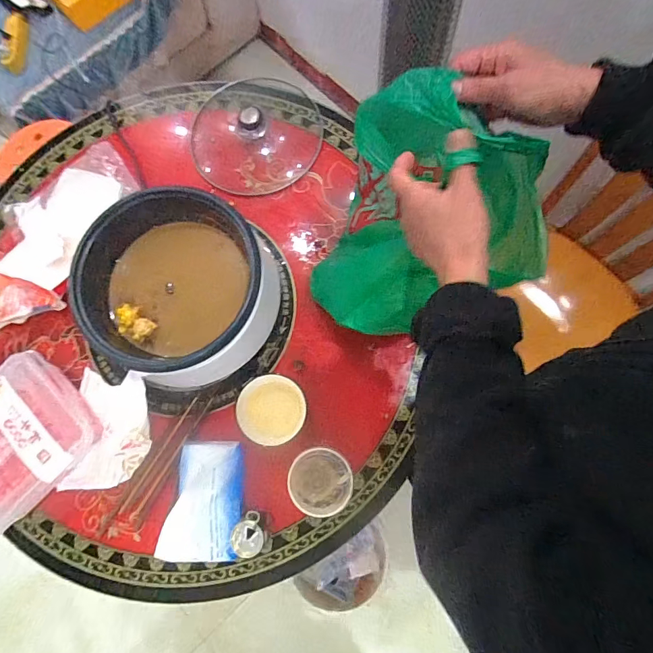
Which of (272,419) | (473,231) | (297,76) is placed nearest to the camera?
(473,231)

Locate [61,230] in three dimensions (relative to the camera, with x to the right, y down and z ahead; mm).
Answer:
(-470, -171, 720)

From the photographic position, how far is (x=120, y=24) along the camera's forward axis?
115.9 cm

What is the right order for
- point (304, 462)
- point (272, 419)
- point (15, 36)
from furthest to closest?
point (15, 36) > point (272, 419) > point (304, 462)

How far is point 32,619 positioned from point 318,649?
2.718ft

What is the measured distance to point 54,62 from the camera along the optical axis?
115.2cm

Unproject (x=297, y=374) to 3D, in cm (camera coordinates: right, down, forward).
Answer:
(-4.9, 8.1, 67.8)

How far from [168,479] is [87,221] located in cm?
47.3

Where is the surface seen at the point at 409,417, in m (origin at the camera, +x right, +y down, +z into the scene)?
(0.134, 0.147, 0.660)

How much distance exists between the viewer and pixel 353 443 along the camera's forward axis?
2.151ft

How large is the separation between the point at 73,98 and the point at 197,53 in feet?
1.448

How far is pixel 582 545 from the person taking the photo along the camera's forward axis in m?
0.250

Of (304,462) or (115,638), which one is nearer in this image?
(304,462)

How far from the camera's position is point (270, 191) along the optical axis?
0.764m

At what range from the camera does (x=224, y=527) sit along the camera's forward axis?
1.988 feet

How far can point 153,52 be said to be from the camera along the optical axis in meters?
1.264

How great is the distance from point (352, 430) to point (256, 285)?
283mm

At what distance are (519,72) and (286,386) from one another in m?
0.494

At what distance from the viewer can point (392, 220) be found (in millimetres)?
543

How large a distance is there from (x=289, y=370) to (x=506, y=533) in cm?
45.7

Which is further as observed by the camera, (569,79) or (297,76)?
(297,76)

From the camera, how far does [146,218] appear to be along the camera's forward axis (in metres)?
0.639

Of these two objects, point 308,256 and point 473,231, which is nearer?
point 473,231
